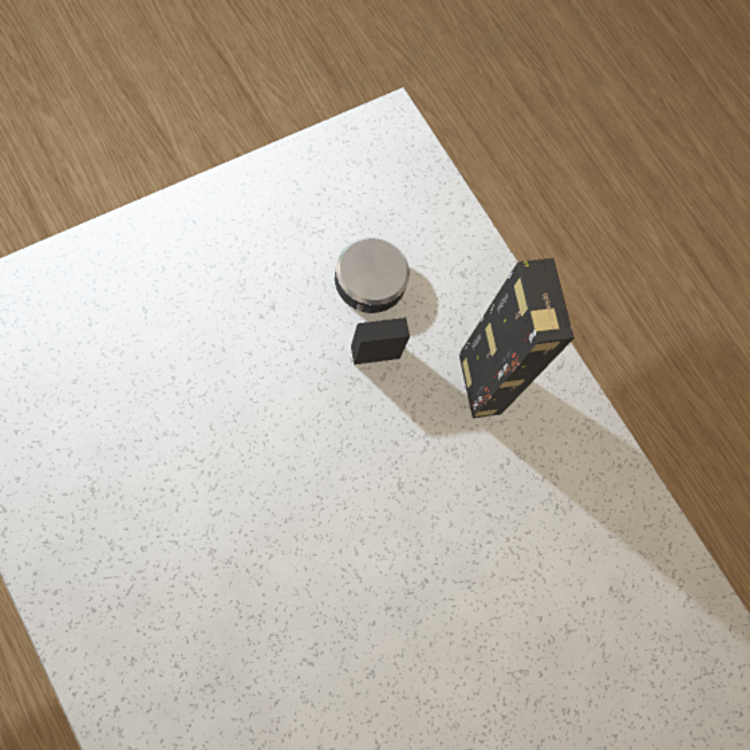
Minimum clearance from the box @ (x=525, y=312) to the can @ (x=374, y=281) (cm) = 9.3
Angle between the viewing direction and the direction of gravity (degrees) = 20
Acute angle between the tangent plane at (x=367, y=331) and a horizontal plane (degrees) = 1
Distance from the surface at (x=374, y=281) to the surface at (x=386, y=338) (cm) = 9.1
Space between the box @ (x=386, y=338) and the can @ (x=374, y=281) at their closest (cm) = 3.5
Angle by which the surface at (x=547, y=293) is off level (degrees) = 0
